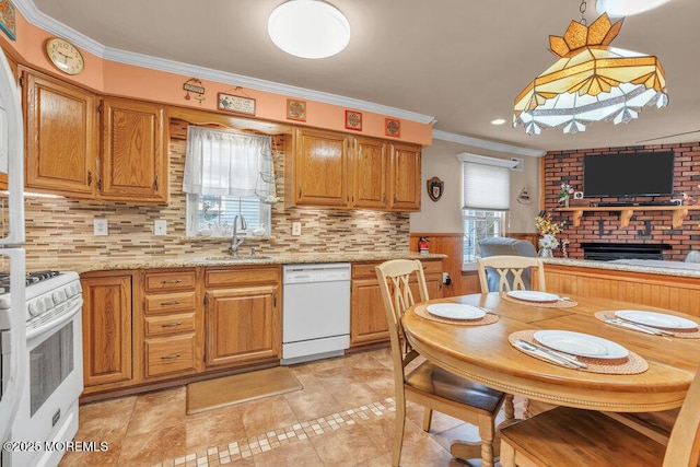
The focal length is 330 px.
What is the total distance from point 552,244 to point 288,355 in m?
3.10

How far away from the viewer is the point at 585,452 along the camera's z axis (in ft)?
3.30

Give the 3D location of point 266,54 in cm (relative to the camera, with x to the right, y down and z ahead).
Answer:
(-61, -130, 239)

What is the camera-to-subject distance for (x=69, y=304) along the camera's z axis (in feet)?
5.43

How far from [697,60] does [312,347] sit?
12.2 feet

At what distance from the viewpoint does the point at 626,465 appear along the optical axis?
37.2 inches

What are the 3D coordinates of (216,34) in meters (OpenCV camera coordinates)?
(-0.88, -1.30, 2.15)

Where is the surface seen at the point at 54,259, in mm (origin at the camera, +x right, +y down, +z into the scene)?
(-2118, 188, 2355)

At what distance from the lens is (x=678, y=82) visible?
2.83 meters

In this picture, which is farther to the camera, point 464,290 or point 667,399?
point 464,290

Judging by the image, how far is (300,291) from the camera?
2.74 meters

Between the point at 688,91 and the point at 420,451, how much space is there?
387cm

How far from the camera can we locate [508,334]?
49.0 inches

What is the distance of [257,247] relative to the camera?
3.12 metres

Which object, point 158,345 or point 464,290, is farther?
point 464,290

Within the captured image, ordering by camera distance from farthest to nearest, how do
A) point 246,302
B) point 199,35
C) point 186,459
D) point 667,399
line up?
1. point 246,302
2. point 199,35
3. point 186,459
4. point 667,399

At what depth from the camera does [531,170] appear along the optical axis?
5312 millimetres

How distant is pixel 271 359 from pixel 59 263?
1684mm

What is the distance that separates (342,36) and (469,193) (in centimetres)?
324

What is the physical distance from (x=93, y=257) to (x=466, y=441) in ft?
9.34

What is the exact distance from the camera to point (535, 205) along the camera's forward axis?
211 inches

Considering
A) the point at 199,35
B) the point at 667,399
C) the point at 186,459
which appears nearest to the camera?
the point at 667,399

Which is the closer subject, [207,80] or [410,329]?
[410,329]
